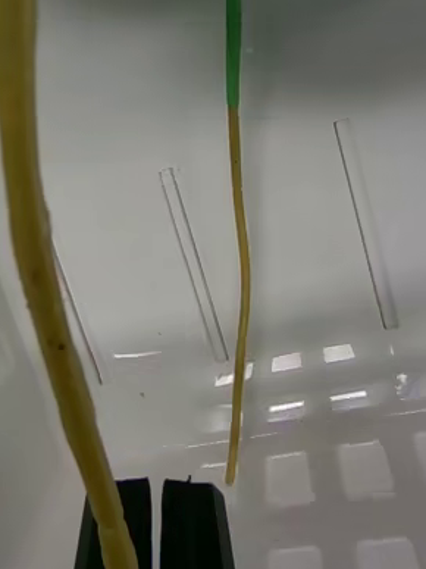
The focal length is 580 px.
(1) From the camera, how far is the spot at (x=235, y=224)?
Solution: 198 mm
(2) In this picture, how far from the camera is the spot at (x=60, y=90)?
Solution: 186 mm
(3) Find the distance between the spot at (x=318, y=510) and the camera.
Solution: 194 mm
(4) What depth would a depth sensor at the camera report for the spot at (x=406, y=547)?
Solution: 175 mm
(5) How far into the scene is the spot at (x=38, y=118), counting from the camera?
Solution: 190 mm
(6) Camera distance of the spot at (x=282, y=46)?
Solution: 176 mm
